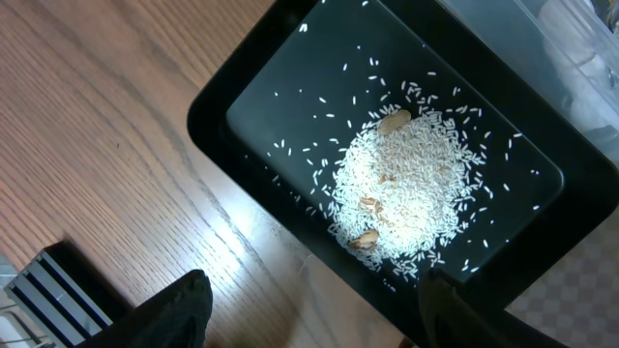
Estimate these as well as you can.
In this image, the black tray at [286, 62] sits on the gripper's left.
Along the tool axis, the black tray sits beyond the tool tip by 202 mm.
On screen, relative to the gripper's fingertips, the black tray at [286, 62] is higher.
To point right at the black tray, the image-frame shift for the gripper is up.
